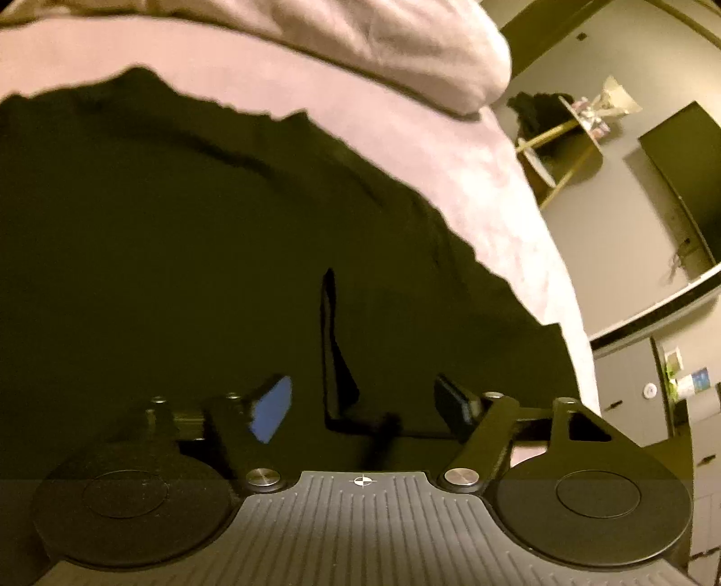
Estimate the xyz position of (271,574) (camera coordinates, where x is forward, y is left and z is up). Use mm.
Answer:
(36, 13, -41)

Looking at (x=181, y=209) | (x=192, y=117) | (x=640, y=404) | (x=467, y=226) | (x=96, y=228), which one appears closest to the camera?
(x=96, y=228)

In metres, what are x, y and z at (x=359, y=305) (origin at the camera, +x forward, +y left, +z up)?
(0.206, 0.001, -0.004)

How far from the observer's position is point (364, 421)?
173 mm

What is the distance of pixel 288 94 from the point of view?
27.9cm

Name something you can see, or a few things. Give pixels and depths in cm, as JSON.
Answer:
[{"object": "black garment", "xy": [180, 226], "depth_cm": 15.8}]

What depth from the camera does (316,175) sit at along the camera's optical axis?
0.232 meters

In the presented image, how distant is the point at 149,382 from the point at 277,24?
0.414 metres

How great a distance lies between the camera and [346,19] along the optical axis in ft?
1.069

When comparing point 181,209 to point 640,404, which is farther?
point 640,404

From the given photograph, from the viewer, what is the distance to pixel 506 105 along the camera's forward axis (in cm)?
184.5

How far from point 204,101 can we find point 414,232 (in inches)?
7.72

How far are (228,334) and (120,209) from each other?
90 mm

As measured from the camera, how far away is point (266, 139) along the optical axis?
0.718ft

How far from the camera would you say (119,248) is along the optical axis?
5.22 inches

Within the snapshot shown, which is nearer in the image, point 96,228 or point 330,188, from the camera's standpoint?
point 96,228

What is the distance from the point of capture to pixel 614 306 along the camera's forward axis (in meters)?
1.446

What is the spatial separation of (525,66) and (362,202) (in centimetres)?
312.5
